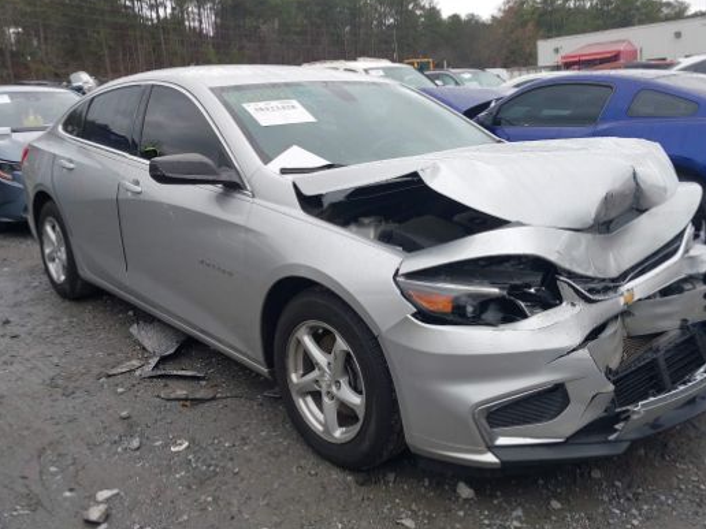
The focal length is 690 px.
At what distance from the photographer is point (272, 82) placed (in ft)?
12.2

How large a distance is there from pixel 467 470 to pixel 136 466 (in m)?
1.44

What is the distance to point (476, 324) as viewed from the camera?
7.63 ft

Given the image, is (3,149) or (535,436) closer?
(535,436)

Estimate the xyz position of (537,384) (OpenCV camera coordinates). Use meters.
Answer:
(0.60, 0.39, 2.24)

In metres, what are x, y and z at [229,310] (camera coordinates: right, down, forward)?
(-0.57, 0.21, 3.18)

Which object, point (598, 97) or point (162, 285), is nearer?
point (162, 285)

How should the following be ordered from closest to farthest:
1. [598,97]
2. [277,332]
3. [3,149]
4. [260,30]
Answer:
[277,332]
[598,97]
[3,149]
[260,30]

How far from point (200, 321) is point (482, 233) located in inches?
64.4

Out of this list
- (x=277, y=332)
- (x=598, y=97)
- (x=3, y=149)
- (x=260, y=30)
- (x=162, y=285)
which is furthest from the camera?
(x=260, y=30)

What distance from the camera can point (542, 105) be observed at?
620 cm

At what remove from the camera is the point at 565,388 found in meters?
2.26

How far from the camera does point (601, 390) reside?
2271mm

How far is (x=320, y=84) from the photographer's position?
3.84 m

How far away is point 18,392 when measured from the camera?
3.71m

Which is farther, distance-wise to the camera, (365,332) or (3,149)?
(3,149)

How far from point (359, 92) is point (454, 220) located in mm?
1561

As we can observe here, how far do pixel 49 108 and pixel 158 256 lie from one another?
5.47 m

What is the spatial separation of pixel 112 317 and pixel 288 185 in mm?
2367

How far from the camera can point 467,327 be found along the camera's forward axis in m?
2.31

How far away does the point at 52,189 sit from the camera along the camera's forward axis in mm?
4750

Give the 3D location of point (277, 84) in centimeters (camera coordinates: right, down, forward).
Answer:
(-41, -98, 370)

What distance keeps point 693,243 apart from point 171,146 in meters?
2.60
